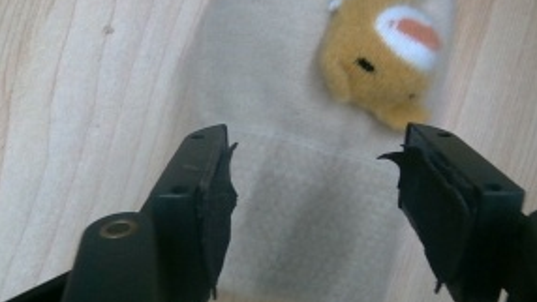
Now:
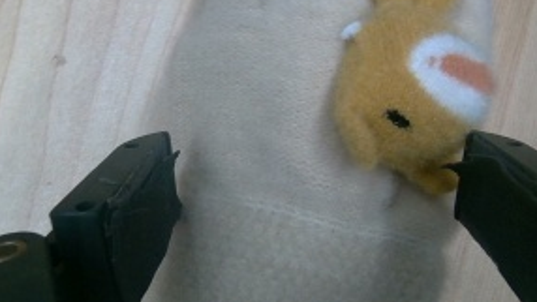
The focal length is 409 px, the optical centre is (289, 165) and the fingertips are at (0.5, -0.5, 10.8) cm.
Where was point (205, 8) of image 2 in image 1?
out of view
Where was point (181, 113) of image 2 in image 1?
[205, 65]
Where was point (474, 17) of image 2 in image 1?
[438, 2]
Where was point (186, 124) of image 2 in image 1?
[209, 73]
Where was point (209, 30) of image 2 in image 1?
[230, 3]
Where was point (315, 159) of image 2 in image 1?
[306, 97]
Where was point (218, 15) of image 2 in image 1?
out of view
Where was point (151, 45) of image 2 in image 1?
[182, 21]
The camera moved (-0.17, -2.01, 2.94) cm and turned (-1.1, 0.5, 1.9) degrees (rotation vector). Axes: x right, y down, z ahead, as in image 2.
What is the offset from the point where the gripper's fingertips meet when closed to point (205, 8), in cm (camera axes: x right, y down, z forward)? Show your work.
Match in image 1: out of view, so can't triangulate
Estimated depth ≈ 11.1 cm
Right of the camera = (x - centre x) · depth / focal length = (205 - 289) · 11.1 / 409 = -2.3 cm
Down from the camera = (y - centre y) · depth / focal length = (8 - 165) · 11.1 / 409 = -4.3 cm
Offset = (right, down, depth) - fingertips = (-2.3, -4.3, 11.1) - (0.5, -0.5, 10.8) = (-2.8, -3.8, 0.3) cm
Would closing now pinch that exact spot? no
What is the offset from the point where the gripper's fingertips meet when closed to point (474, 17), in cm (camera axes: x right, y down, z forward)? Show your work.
Match in image 1: (438, 2)
Lens distortion: small
Without the rotation = (438, 2) rotated by (1.1, -0.5, -1.9) degrees = (430, -11)
Parallax in x = 430 - 474 = -44 px
Pixels from centre = 430 - 289 = 141 px
Depth = (focal length · move right - pixels from centre · move ahead) / parallax = (409 · (-0.17) - 141 · 2.94) / (-44) = (-69.53 - 414.54) / (-44) = -484.07 / (-44) = 11.0 cm
Right of the camera = (x - centre x) · depth / focal length = (474 - 289) · 11.0 / 409 = 5.0 cm
Down from the camera = (y - centre y) · depth / focal length = (17 - 165) · 11.0 / 409 = -4.0 cm
Offset = (right, down, depth) - fingertips = (5.0, -4.0, 11.0) - (0.5, -0.5, 10.8) = (4.5, -3.5, 0.2) cm
Would closing now pinch that exact spot? no
